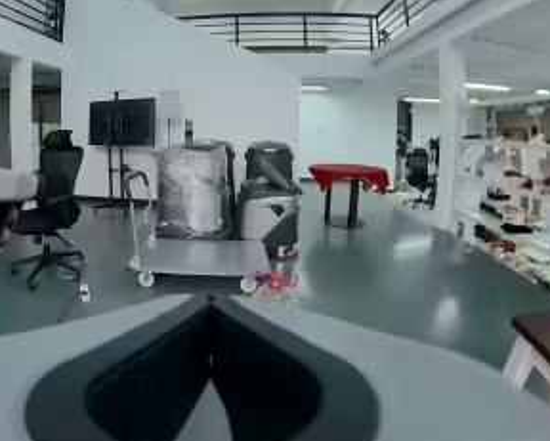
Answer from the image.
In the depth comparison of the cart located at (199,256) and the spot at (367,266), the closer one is the cart located at (199,256).
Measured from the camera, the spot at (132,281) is 2.16 m away.
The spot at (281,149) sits 3.32 m from the camera.
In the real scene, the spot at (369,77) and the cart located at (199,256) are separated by 5.07 m, point to point.
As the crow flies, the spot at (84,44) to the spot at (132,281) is 4.02 m.
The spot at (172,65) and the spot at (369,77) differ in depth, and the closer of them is the spot at (172,65).
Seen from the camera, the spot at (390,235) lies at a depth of 3.62 m.
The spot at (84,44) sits 3.45 m from the camera.
